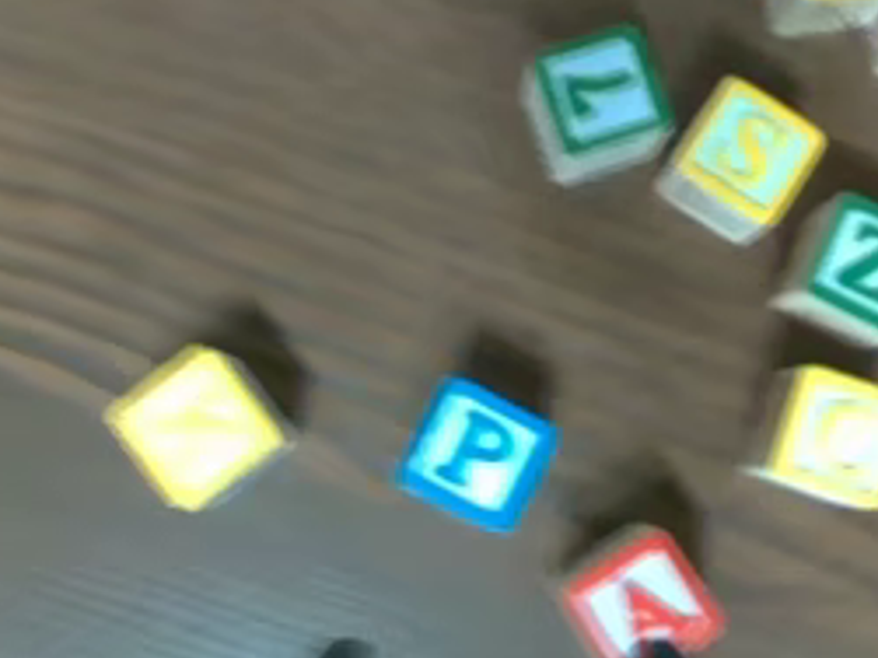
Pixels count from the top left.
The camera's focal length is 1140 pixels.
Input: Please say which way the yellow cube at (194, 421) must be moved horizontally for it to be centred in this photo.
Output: Right.
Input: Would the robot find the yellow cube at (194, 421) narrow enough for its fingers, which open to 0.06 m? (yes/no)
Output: Yes.
